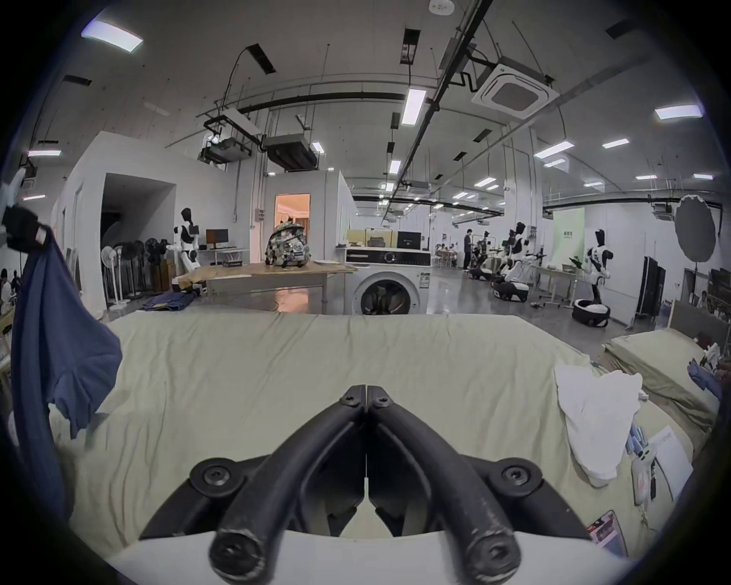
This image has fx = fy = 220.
Q: How far back from the lens is point 220,232 (m)?
A: roughly 4.66 meters
Q: I need to know if point 344,147 is closer than 10 meters to the camera.
A: yes
Q: How far off is point 519,402 from whoever took this picture (m)?
A: roughly 0.36 meters
Q: What's the distance to point 304,185 from the camera position (m)?
A: roughly 5.84 meters
Q: Tell me if point 322,351 is beyond 1 meter from the camera.
A: no
Q: How far into the scene is point 249,135, counting from the camera (m)?
A: roughly 3.87 meters
